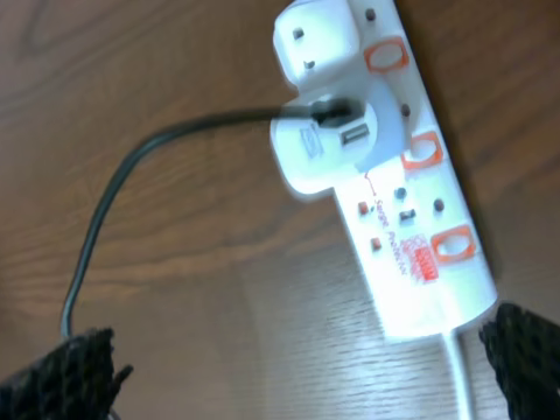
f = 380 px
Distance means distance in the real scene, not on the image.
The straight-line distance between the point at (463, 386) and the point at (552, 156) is 14.8 centimetres.
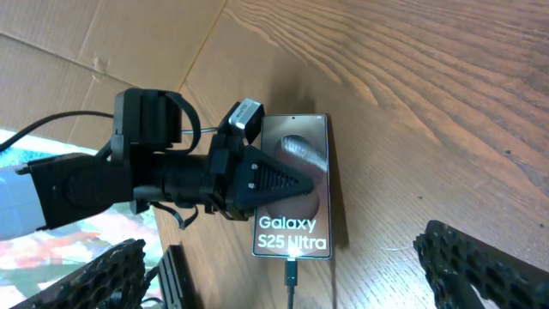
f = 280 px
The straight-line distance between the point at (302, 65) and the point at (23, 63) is 58.9 centimetres.
